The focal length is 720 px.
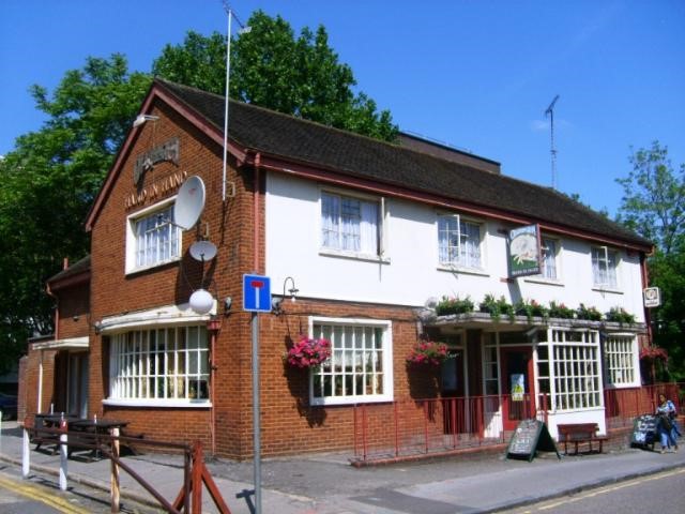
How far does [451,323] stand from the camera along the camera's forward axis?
15.1 m

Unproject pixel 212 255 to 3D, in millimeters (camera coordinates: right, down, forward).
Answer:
(-2392, -30, 13227)

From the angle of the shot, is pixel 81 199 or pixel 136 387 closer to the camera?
pixel 136 387

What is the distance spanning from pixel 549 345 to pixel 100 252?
10.9m

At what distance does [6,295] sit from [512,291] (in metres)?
21.0

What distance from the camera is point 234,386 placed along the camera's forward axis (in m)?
12.6

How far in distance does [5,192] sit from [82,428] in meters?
15.4

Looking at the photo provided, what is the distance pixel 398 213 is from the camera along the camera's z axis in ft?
50.3

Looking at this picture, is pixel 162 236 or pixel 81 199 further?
pixel 81 199

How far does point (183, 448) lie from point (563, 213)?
15.9m

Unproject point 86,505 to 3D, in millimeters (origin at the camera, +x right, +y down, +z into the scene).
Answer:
(-3475, 3374, 9750)

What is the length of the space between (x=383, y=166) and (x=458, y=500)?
875 cm

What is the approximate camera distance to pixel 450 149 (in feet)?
132

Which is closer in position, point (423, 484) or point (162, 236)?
point (423, 484)

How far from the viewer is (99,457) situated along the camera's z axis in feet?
45.4

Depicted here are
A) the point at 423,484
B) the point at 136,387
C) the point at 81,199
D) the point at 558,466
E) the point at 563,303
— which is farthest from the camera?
the point at 81,199

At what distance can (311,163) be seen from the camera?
13562 mm

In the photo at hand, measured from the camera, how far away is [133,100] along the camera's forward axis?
28234 millimetres

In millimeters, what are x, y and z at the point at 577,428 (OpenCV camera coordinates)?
(4895, 3579, 14984)

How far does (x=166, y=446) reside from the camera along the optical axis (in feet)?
26.8

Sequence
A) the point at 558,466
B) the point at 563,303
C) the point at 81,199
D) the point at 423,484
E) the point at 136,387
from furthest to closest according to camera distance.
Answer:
the point at 81,199, the point at 563,303, the point at 136,387, the point at 558,466, the point at 423,484

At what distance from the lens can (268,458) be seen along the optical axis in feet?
40.8

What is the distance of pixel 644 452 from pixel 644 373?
677 centimetres
